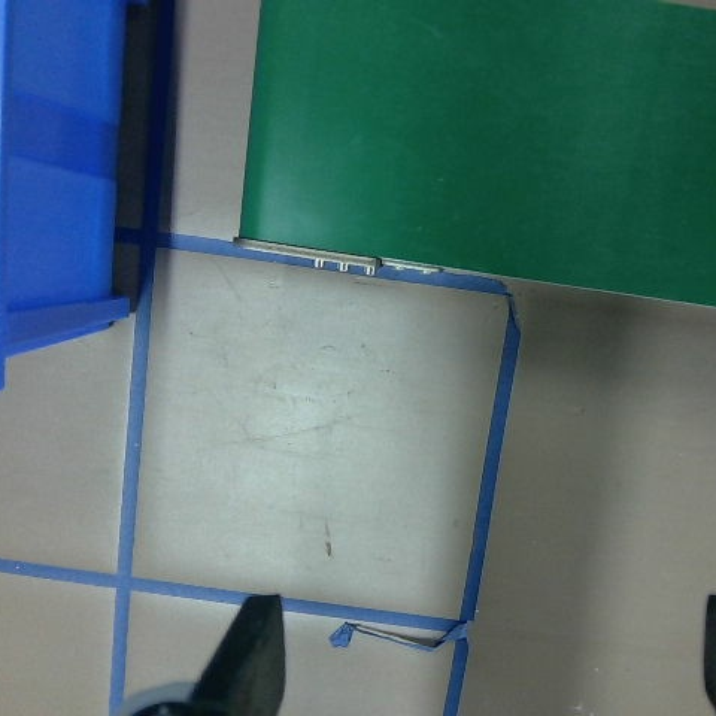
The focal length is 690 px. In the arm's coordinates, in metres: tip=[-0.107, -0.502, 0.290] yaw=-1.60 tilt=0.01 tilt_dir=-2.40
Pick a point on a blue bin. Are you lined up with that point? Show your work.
Blue bin: pixel (46, 81)
Where the gripper would land: (465, 392)
Offset right in the image: about -0.207 m
Offset up in the image: about 0.177 m
Image right, in the arm's axes = (cos(yaw), sin(yaw)) = (cos(-1.60), sin(-1.60)) = (-0.029, -1.000)
Image up, in the arm's axes = (-sin(yaw), cos(yaw)) = (1.000, -0.029)
Move = offset right * image right + offset up * image up = -0.207 * (-0.029, -1.000) + 0.177 * (1.000, -0.029) = (0.183, 0.202) m
New position = tip + move = (-0.107, -0.502) + (0.183, 0.202) = (0.076, -0.300) m
Length of the move = sqrt(0.183^2 + 0.202^2) = 0.273 m
Lined up (within 0.02 m)? 0.273 >= 0.02, so no
